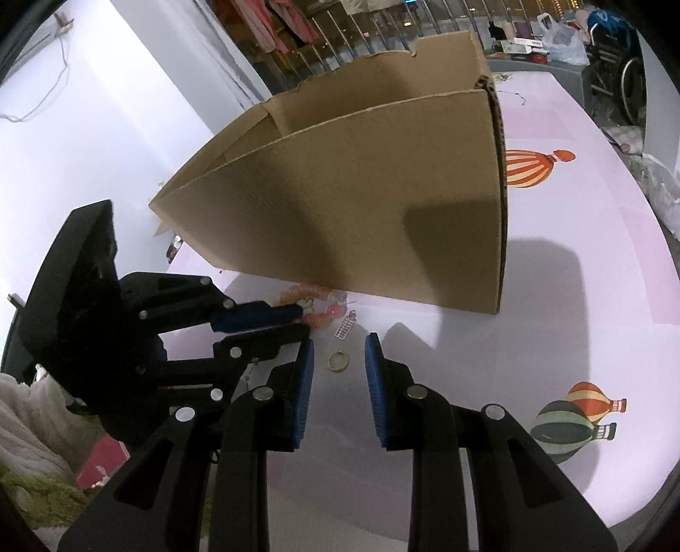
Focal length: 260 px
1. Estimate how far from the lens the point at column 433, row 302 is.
approx. 140 mm
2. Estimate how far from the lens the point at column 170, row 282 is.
approx. 163 mm
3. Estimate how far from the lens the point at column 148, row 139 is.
approx. 1143 mm
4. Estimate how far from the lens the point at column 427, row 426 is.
approx. 63 mm
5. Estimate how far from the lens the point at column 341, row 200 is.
approx. 96 mm
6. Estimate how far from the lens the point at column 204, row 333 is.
approx. 236 mm
